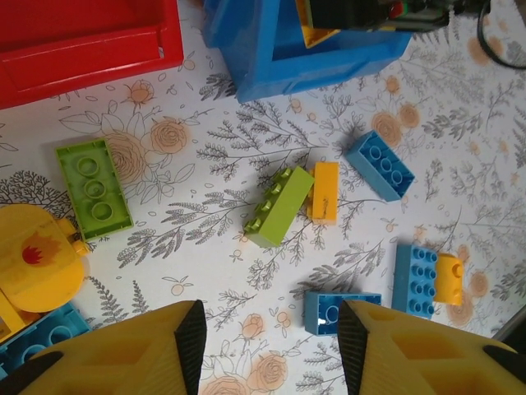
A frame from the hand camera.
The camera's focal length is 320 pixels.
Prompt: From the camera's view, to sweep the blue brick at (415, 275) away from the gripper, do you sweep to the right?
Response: yes

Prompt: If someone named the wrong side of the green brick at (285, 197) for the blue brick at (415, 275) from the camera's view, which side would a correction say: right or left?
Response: right

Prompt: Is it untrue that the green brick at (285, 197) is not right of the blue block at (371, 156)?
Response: no

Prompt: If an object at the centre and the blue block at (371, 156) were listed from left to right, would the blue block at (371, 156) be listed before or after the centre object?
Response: after

